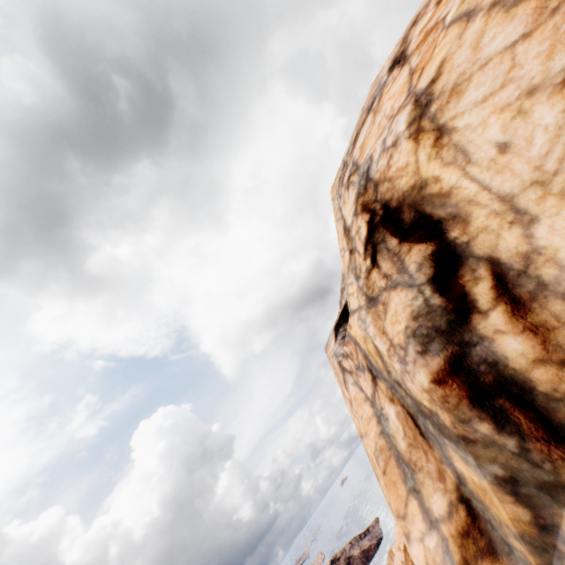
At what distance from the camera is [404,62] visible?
4.55 metres

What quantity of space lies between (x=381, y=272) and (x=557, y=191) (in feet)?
6.75

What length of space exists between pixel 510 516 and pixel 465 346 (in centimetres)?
155

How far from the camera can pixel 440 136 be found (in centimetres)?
349

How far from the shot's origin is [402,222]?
4168 mm

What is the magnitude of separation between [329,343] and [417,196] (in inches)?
218

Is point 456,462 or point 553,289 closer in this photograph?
point 553,289

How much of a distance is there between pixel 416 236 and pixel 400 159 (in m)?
1.18

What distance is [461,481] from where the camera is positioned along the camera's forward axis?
3.21 metres

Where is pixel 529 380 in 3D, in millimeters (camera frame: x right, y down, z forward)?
(2245, 888, 2570)

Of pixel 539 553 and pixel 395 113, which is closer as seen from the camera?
pixel 539 553

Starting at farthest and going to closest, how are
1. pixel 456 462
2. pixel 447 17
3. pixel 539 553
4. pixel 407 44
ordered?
pixel 407 44
pixel 447 17
pixel 456 462
pixel 539 553

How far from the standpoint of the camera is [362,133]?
5.50 meters

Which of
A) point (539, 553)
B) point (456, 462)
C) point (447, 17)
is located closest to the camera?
point (539, 553)

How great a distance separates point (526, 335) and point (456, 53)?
3277 mm

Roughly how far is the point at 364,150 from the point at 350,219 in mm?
1253

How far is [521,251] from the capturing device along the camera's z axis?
2744 millimetres

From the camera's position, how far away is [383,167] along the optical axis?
4473mm

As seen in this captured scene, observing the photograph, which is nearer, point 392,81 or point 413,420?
point 413,420

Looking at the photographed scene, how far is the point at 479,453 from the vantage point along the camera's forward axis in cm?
281

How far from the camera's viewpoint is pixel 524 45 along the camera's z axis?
8.95 ft

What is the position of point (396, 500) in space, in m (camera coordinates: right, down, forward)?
(1.69, 3.22, 4.18)

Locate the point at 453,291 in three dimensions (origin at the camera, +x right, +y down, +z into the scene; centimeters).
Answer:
(200, 11, 330)
